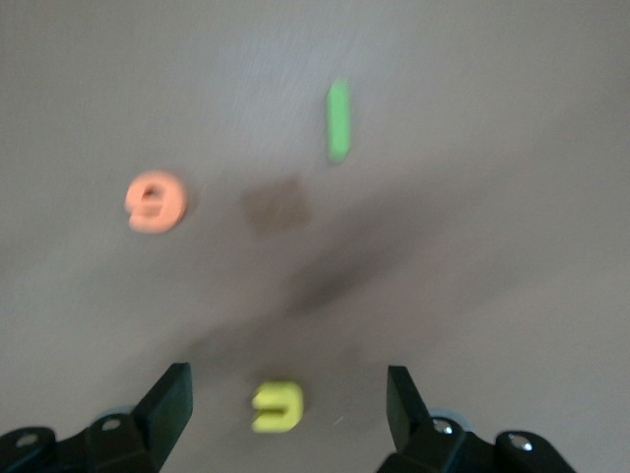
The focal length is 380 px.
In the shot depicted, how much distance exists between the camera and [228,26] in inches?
6.67

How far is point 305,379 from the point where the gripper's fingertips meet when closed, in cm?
4.5

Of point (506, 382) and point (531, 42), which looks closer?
point (531, 42)

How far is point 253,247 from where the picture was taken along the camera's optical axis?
0.190 meters

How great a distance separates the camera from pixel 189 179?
0.598 feet

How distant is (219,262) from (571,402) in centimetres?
21.2

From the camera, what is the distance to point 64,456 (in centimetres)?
10.2

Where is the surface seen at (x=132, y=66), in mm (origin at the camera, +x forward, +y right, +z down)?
(171, -84, -78)

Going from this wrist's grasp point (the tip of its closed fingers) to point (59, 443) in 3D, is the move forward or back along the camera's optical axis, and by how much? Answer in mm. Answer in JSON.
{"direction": "back", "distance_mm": 57}

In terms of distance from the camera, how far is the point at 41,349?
0.643 ft

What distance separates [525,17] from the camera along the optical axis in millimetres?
174

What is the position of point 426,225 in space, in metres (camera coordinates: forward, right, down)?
(0.191, 0.055, -0.006)

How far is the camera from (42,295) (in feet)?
0.624

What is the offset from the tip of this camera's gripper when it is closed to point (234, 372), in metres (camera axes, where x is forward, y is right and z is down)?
(0.039, -0.033, 0.012)

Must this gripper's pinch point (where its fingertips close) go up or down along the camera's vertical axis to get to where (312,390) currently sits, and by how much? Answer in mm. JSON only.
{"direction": "down", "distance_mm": 23}

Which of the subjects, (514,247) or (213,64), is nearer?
(213,64)

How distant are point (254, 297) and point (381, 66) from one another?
12.7 centimetres

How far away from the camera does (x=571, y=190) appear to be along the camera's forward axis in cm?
19.1

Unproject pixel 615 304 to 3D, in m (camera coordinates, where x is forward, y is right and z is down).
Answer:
(0.204, 0.161, 0.036)

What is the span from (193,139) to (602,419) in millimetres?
272

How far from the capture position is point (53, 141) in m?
0.176

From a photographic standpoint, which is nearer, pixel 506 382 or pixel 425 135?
pixel 425 135

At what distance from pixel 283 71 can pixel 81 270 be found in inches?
5.45

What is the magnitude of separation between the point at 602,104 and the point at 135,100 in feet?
0.730

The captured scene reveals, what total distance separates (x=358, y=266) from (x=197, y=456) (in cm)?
14.1
